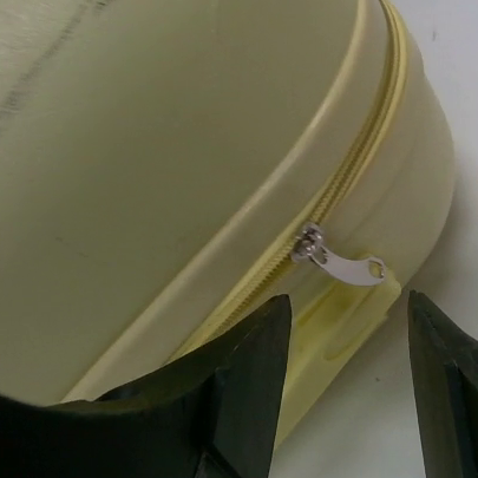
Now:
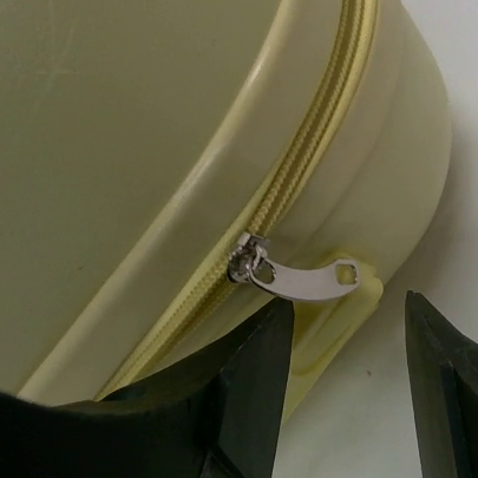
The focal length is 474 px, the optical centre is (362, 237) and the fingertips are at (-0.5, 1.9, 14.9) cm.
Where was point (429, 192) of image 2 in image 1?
[438, 212]
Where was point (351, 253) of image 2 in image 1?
[377, 256]
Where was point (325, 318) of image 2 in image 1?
[356, 306]
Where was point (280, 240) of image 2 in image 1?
[329, 233]
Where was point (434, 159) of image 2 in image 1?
[444, 184]
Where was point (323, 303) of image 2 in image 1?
[358, 291]
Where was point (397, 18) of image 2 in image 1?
[420, 80]
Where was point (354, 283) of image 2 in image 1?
[381, 278]
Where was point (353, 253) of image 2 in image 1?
[378, 256]
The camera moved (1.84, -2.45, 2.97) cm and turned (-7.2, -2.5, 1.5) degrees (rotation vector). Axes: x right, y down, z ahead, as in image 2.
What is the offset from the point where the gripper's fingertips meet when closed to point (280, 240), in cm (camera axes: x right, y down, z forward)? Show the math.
In image 1: (329, 233)
Lens distortion: small
With the camera's turn undone = (329, 233) rotated by (7.2, 2.5, -1.5) degrees = (349, 174)
Parallax in x = 349 - 280 = 69 px
Pixels from centre = 349 - 362 = -13 px
Depth = (focal length × move right - pixels from centre × move ahead) / parallax = (474 × 1.84 - (-13) × 2.97) / 69 = (872.16 - (-38.61)) / 69 = 910.77 / 69 = 13.2 cm
Right of the camera = (x - centre x) × depth / focal length = (280 - 362) × 13.2 / 474 = -2.3 cm
Down from the camera = (y - centre y) × depth / focal length = (240 - 237) × 13.2 / 474 = 0.1 cm
From the fingertips = (right, down, depth) - fingertips = (-2.3, 0.1, 13.2) - (-0.5, 1.9, 14.9) = (-1.8, -1.8, -1.7) cm
Would the fingertips close on that exact spot? no
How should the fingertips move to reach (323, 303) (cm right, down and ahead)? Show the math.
In image 1: (358, 291)
Lens distortion: small
With the camera's turn undone = (358, 291) rotated by (7.2, 2.5, -1.5) degrees = (379, 231)
Parallax in y = 231 - 303 = -72 px
Pixels from centre = 231 - 237 = -6 px
Depth = (focal length × move down - pixels from centre × move ahead) / parallax = (474 × (-2.45) - (-6) × 2.97) / (-72) = (-1161.3 - (-17.82)) / (-72) = -1143.48 / (-72) = 15.9 cm
Right of the camera = (x - centre x) × depth / focal length = (323 - 362) × 15.9 / 474 = -1.3 cm
Down from the camera = (y - centre y) × depth / focal length = (303 - 237) × 15.9 / 474 = 2.2 cm
From the fingertips = (right, down, depth) - fingertips = (-1.3, 2.2, 15.9) - (-0.5, 1.9, 14.9) = (-0.8, 0.3, 1.0) cm
Would the fingertips close on that exact spot? yes
